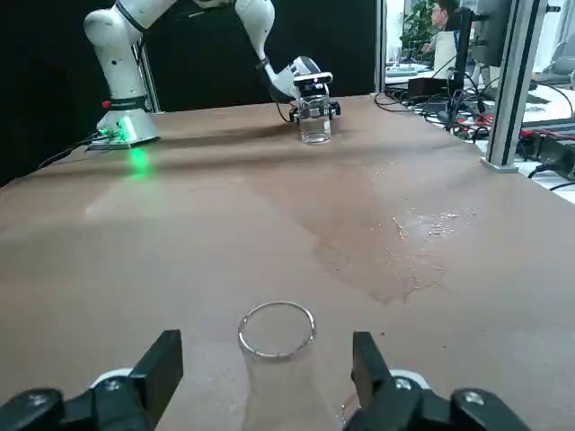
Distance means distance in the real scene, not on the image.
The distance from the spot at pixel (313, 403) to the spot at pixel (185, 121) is 1.450 metres.
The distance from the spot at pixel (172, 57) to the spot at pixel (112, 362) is 1.693 metres.
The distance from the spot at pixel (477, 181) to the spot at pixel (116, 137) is 1.059 metres.
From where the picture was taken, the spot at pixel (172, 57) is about 1.696 metres away.
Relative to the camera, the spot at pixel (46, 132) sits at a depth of 1.033 metres.
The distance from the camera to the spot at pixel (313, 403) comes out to 0.278 metres.
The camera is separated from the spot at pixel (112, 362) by 0.334 metres.
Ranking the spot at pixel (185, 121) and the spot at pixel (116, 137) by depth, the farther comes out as the spot at pixel (185, 121).
